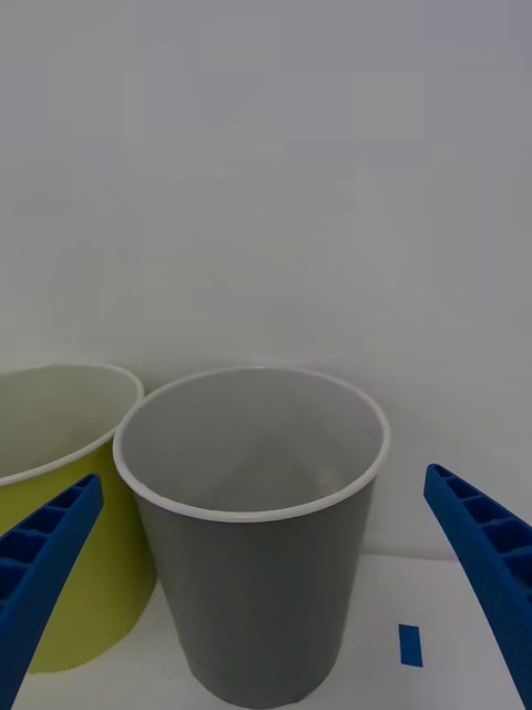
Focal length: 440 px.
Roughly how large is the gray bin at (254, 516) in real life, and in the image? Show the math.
Physical span ≈ 27.7 cm
Edge pixels: (195, 676), (269, 369)
Span in the image = √((269 − 195)² + (676 − 369)²) = 316 px
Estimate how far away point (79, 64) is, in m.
0.351
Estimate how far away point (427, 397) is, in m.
0.410
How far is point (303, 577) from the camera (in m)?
0.285
